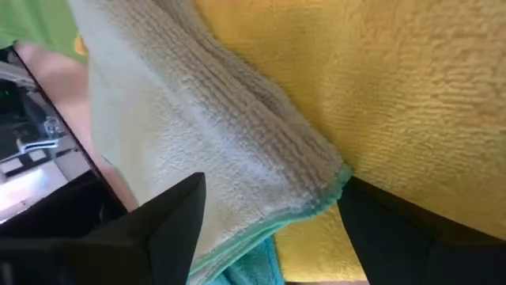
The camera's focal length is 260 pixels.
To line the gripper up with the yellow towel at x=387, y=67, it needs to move 2.9 cm to the right.
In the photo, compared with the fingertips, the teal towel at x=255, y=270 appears lower.
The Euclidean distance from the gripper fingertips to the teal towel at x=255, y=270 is 9.6 cm.
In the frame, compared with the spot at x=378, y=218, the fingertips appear higher.
